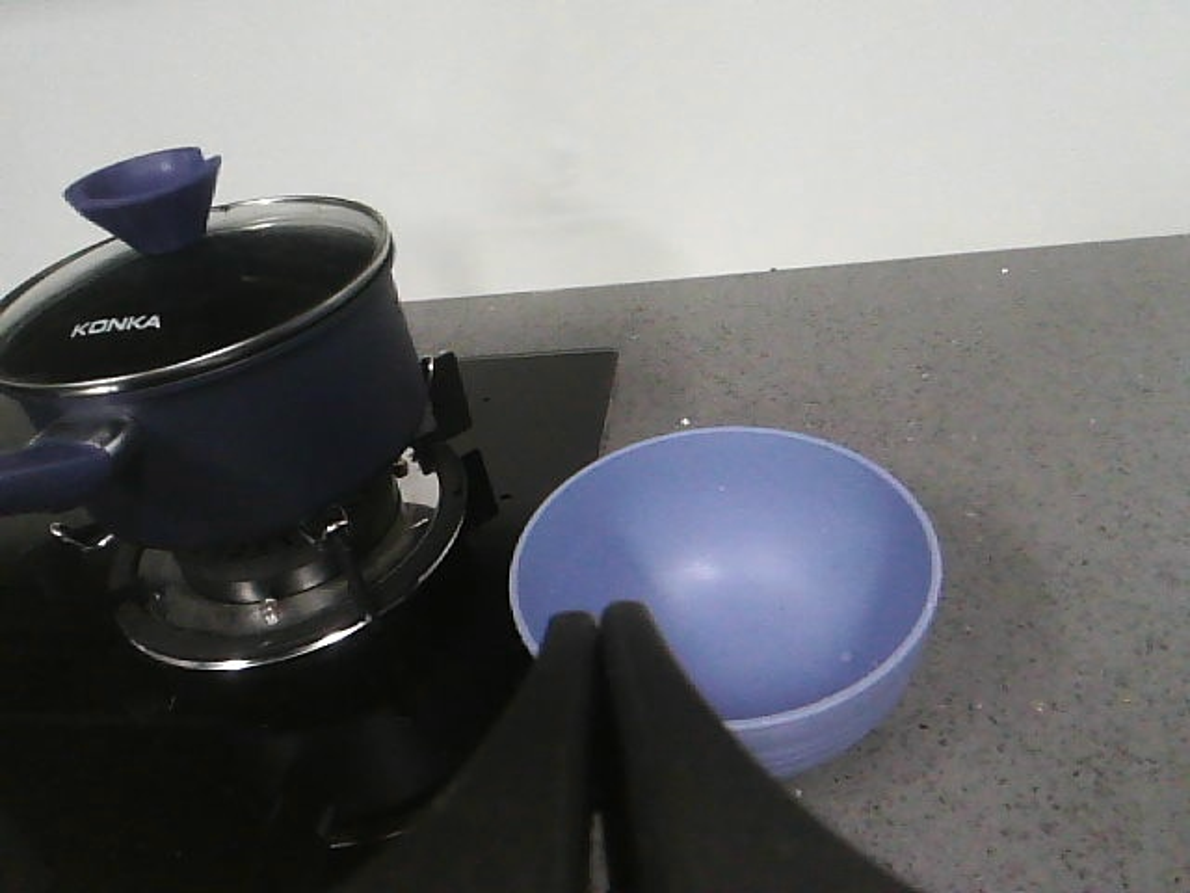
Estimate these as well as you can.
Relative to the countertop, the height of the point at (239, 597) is 0.016 m.
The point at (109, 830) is 0.000 m above the countertop.
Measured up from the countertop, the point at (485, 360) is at 0.000 m.
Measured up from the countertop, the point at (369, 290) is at 0.143 m.
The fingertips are 0.204 m off the countertop.
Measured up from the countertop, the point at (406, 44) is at 0.179 m.
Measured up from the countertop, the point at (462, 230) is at 0.050 m.
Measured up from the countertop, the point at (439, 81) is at 0.154 m.
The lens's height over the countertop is 0.297 m.
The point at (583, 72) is 0.149 m above the countertop.
